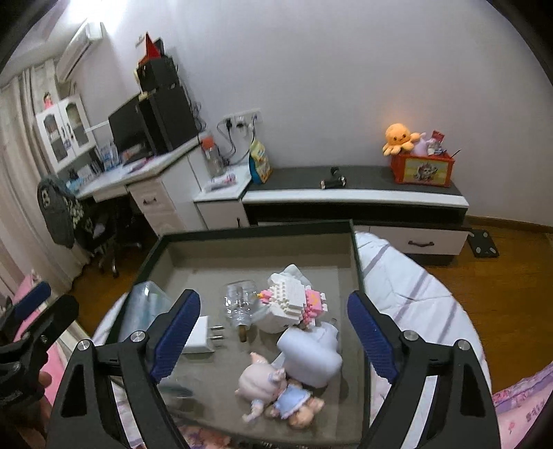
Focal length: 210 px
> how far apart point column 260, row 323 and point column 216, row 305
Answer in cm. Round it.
Approximately 9 cm.
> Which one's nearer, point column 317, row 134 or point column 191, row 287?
Point column 191, row 287.
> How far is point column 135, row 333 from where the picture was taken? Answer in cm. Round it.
Approximately 7 cm.
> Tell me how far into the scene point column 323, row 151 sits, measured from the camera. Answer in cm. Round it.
Approximately 114 cm.
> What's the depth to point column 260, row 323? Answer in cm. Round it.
Approximately 19 cm.
